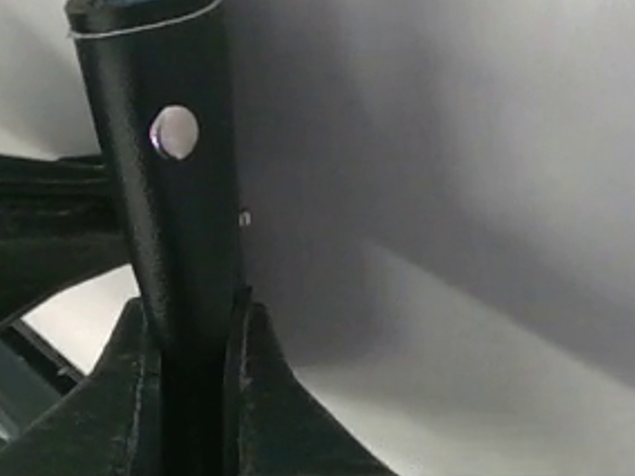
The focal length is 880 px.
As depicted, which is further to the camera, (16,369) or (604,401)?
(16,369)

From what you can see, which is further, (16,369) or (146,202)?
(16,369)

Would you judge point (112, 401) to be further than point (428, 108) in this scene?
No

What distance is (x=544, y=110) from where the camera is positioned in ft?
0.405

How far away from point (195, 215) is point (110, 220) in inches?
2.51

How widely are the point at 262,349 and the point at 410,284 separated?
0.160 feet

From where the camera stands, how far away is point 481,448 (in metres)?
0.171

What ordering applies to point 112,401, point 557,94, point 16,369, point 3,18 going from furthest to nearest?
point 16,369
point 3,18
point 557,94
point 112,401

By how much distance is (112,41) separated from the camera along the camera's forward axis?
0.351 ft

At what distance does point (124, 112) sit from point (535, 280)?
0.069 m

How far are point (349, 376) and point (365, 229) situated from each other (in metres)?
0.042

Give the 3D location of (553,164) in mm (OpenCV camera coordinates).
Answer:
(33, -11, 127)

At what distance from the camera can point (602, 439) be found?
14.9 centimetres

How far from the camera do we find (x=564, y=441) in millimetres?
156

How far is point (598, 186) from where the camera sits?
124mm

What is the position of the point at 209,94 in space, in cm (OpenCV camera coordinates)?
(-1.4, -1.9, 11.5)

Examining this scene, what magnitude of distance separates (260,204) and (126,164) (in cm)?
6.3

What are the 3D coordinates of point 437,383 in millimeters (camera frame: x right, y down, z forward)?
(22, 27, 169)

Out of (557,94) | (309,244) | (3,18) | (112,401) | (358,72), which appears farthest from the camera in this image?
(3,18)

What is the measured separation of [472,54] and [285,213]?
0.191 feet

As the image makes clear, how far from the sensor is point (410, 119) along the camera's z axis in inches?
5.47

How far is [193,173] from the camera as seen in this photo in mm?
116

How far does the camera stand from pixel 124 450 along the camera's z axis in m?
0.085
